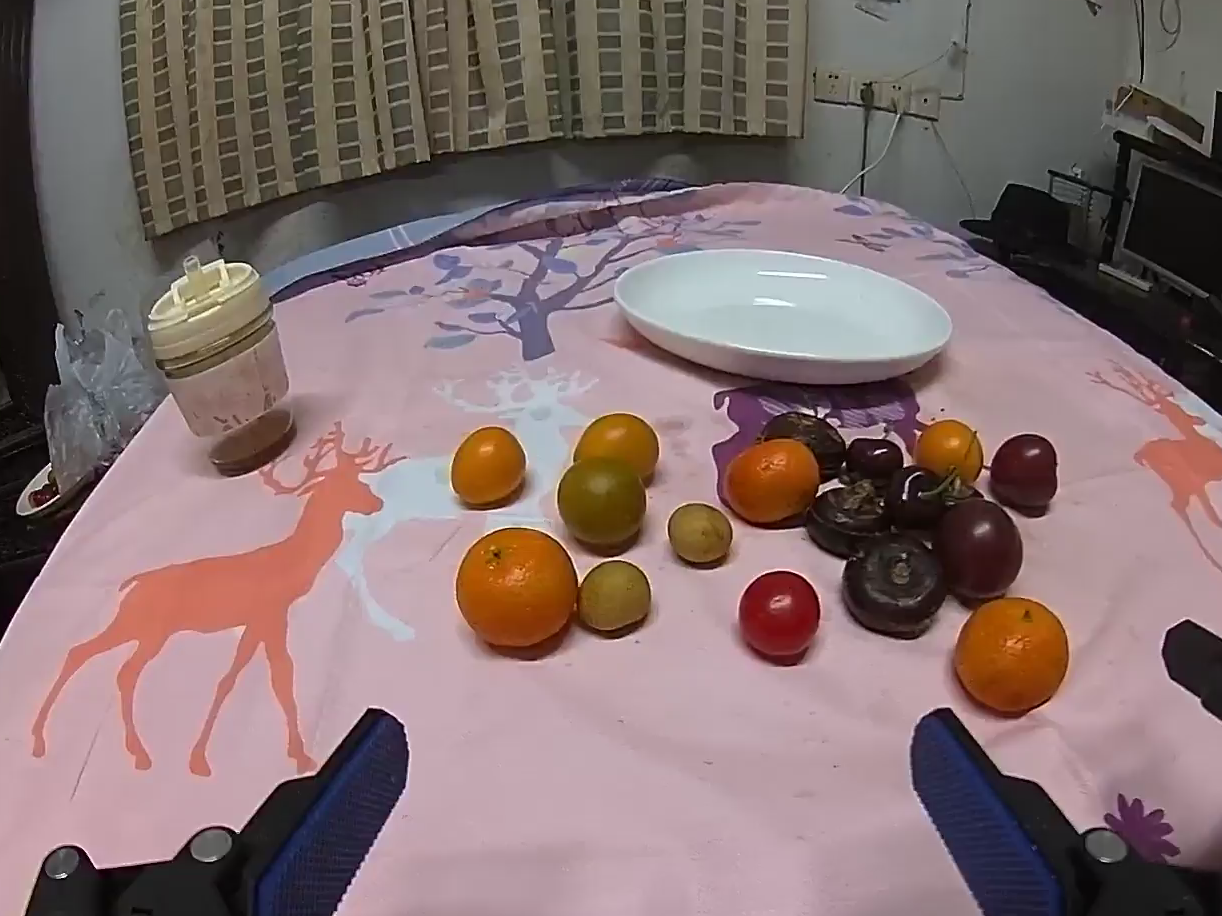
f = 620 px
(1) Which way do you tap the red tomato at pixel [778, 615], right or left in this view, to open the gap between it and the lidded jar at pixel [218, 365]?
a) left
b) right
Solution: b) right
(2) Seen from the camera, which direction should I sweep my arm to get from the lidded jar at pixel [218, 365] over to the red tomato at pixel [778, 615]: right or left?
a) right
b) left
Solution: a) right
